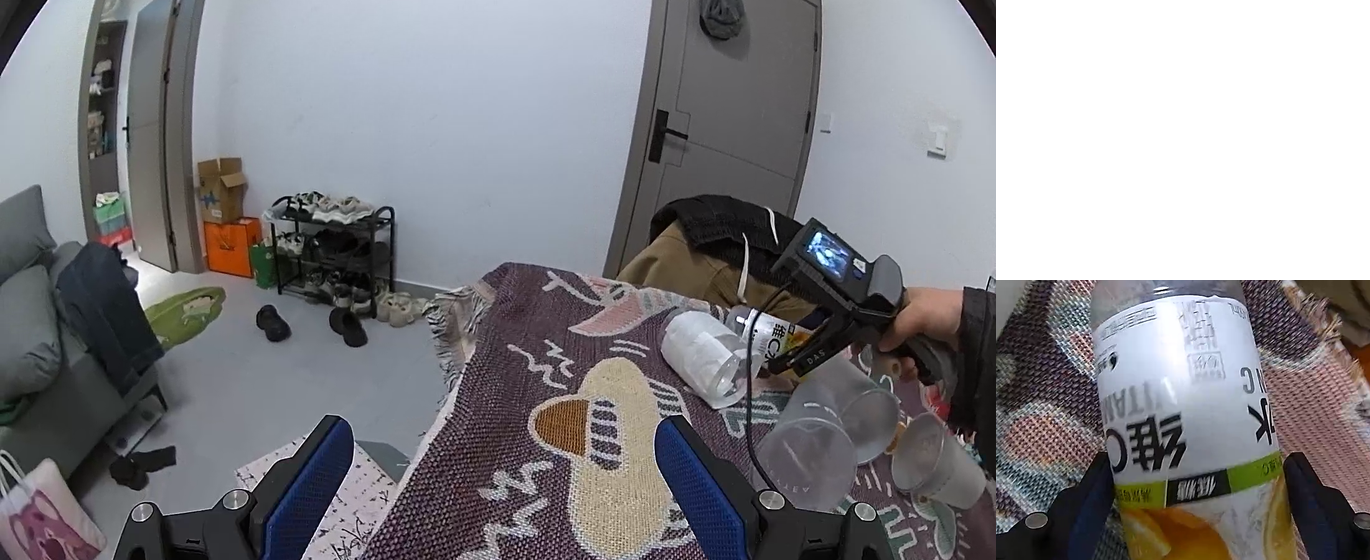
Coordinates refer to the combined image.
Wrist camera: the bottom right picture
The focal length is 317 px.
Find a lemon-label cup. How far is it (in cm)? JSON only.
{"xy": [1193, 413], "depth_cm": 9.2}
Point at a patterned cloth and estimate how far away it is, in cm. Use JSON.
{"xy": [1039, 383], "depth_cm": 13.1}
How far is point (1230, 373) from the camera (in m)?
0.098
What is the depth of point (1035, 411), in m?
0.128
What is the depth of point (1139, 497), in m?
0.092
